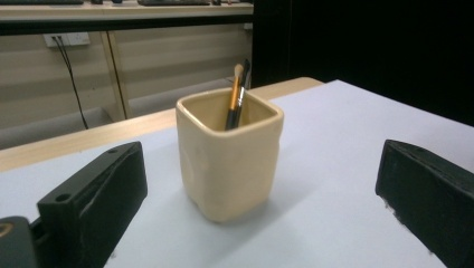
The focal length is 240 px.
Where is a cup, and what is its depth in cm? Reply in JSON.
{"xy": [227, 159], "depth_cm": 19.5}
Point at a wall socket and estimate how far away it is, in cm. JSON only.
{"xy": [73, 38], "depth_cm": 110.6}
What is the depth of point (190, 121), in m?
0.20
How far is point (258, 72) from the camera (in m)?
1.47
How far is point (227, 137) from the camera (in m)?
0.19
